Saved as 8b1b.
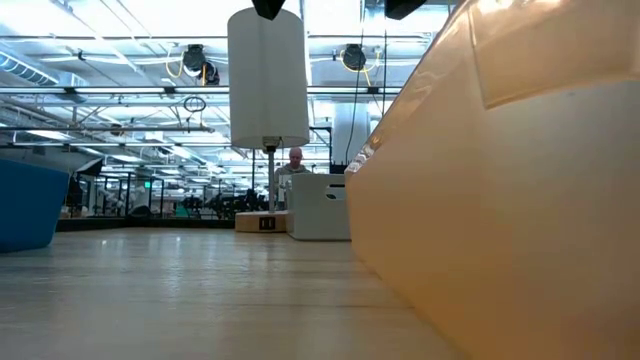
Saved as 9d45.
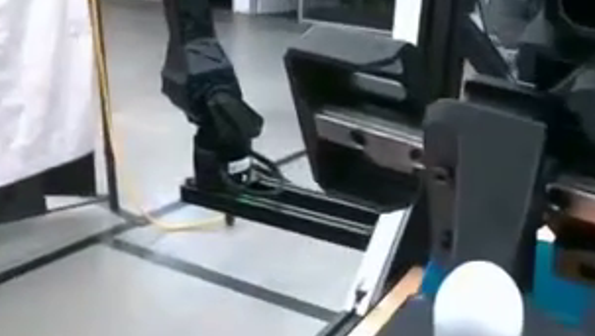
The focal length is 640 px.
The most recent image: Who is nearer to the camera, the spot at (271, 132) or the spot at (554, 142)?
The spot at (554, 142).

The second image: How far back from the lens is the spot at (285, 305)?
2.10 meters.

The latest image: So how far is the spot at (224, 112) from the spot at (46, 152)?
2.00 meters.

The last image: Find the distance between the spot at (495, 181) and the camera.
0.14 meters.

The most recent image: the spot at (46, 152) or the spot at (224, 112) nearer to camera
The spot at (224, 112).

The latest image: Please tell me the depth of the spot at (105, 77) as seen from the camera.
2.67 meters.

